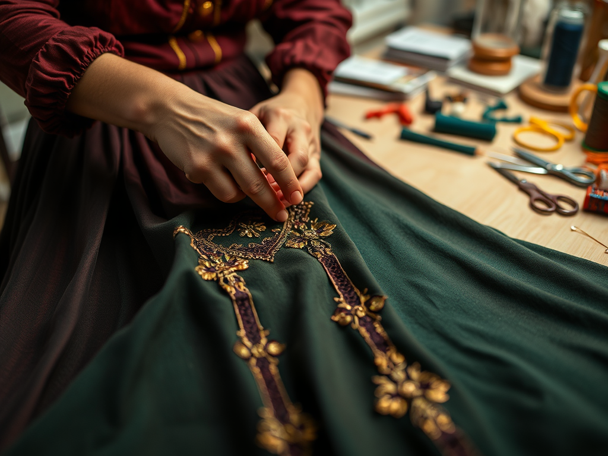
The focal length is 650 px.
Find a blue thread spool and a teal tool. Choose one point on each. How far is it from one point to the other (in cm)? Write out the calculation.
Blue thread spool: at (563, 46), depth ≈ 102.3 cm
Teal tool: at (437, 142), depth ≈ 94.2 cm
Difference in the image plane ≈ 26.9 cm
Depth difference = 102.3 - 94.2 = 8.1 cm
Distance = √(difference in the image plane² + depth difference²) = √(26.9² + 8.1²) = 28.1 cm
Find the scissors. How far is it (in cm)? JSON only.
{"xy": [544, 168], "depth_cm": 87.4}
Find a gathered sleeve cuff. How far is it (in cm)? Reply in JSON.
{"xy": [65, 76], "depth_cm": 71.0}
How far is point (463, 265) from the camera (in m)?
0.691
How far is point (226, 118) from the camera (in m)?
0.695
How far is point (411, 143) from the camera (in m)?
0.963
